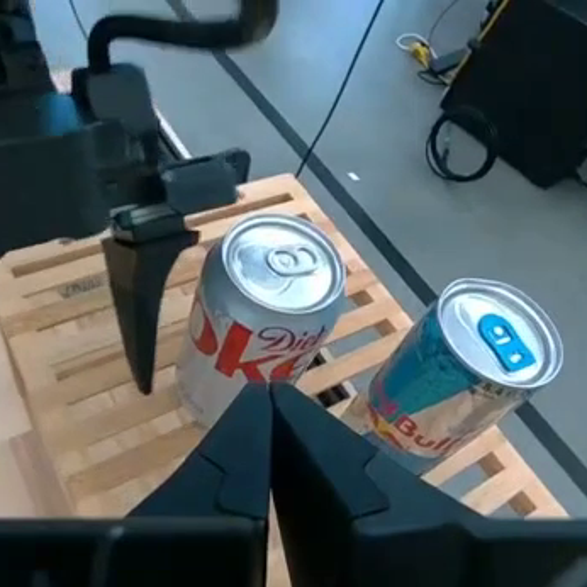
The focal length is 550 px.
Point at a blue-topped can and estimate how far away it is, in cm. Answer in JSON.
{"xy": [475, 357], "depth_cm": 20.8}
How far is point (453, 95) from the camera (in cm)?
227.3
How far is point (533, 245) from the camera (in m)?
2.061
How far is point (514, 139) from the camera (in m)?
2.207
